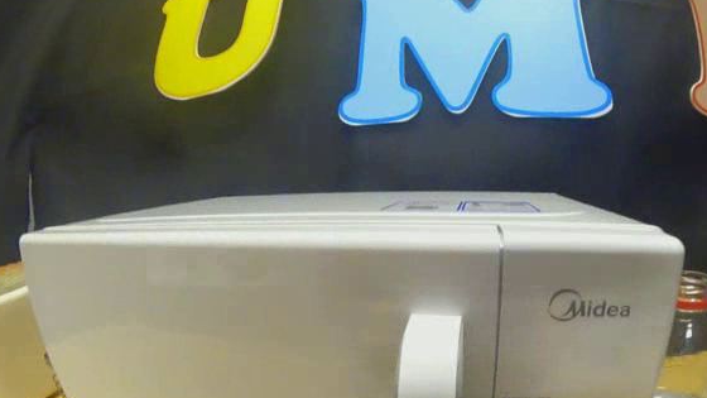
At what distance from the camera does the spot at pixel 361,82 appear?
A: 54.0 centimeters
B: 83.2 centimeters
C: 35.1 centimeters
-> A
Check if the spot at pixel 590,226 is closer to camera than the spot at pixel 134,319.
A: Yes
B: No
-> A
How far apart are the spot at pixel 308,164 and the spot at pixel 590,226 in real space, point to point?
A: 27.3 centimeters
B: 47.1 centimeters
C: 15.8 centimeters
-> B
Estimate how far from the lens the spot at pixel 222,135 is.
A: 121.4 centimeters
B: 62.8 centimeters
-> B
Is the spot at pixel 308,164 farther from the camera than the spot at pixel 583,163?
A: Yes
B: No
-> A
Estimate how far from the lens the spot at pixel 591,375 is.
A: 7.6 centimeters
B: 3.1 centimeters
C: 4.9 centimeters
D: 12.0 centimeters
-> D
